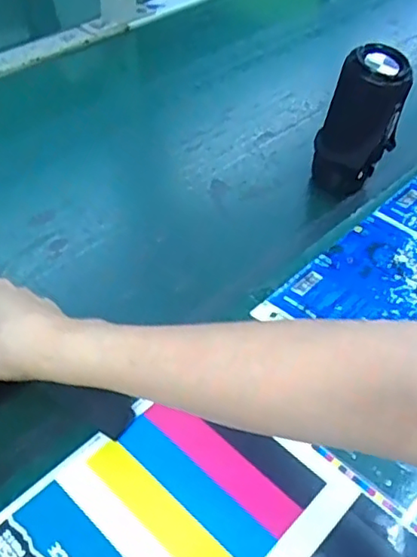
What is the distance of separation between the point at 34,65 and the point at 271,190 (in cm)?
38.1

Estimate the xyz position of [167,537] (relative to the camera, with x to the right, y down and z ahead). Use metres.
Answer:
(-0.026, 0.165, 0.371)

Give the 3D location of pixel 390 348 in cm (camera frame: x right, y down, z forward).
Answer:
(9.1, 3.5, 29.5)

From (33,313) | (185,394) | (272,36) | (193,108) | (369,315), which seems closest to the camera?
(185,394)

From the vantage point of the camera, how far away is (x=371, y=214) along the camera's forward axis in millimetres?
595

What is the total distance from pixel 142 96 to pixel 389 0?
18.76 inches

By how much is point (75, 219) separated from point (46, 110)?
243mm

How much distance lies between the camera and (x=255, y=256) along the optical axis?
21.98 inches

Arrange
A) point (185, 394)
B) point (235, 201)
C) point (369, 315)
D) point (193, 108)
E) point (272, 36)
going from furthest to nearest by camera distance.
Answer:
1. point (272, 36)
2. point (193, 108)
3. point (235, 201)
4. point (369, 315)
5. point (185, 394)

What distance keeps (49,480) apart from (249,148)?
1.403ft

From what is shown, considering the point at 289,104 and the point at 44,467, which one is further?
the point at 289,104

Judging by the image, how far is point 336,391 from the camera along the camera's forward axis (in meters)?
0.302

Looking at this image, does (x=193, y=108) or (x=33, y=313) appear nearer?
(x=33, y=313)

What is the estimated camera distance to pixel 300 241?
576mm

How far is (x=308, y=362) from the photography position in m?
0.308

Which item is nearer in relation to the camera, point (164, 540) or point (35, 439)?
point (164, 540)

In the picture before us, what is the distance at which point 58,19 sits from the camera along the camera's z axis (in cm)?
110.8

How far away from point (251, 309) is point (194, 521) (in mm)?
192

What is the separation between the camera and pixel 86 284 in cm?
53.6

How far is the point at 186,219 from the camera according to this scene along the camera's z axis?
1.979 feet

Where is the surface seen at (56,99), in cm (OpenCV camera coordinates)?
(-19.8, -23.3, 75.3)

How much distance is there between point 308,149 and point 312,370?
421 mm

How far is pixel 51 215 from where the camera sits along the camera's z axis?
0.575m
